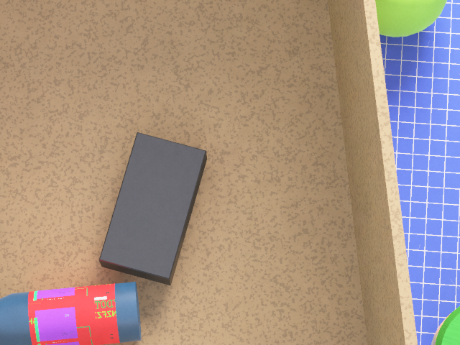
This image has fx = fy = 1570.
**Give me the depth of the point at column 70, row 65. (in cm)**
120.2

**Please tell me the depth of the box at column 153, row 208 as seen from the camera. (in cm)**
114.6

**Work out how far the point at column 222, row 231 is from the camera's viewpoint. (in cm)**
117.3

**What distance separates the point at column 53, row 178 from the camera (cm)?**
118.2

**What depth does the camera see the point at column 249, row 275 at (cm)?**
116.6

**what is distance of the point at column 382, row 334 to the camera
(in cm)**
105.2

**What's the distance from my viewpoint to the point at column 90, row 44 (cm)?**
120.5

